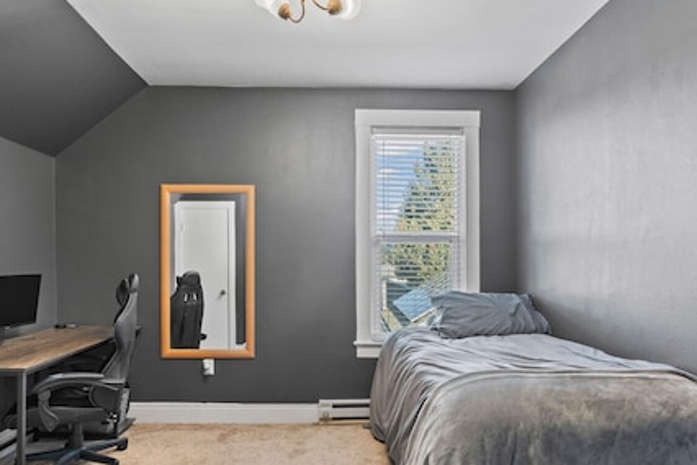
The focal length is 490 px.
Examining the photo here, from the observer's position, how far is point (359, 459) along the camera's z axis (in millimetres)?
2970

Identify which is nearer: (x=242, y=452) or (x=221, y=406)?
(x=242, y=452)

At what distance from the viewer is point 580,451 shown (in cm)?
160

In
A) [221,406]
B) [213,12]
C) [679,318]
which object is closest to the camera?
[679,318]

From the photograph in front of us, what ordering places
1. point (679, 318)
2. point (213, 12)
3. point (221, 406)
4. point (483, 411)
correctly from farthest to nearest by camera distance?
point (221, 406) → point (213, 12) → point (679, 318) → point (483, 411)

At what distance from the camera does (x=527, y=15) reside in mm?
2893

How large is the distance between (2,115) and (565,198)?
11.7ft

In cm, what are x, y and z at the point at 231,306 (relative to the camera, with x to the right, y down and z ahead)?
(-91, 59, 374)

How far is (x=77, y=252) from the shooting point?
377 centimetres

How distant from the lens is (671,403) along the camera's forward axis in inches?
65.2

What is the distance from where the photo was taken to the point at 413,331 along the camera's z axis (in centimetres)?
334

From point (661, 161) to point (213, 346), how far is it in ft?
10.2

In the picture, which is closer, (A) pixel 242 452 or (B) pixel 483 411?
(B) pixel 483 411

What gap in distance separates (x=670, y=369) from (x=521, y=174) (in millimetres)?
2237

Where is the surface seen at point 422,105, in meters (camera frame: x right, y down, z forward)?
(0.59, -0.99, 3.99)

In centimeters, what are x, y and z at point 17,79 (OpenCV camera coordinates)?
(-193, -88, 288)

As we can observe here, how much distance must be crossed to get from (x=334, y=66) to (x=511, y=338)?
220 centimetres

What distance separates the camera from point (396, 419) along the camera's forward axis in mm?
2526

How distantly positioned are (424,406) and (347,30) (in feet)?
7.23

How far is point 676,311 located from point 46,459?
11.2 feet

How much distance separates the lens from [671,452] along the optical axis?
5.23ft

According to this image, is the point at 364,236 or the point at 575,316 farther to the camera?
the point at 364,236

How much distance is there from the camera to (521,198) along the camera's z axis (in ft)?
12.7
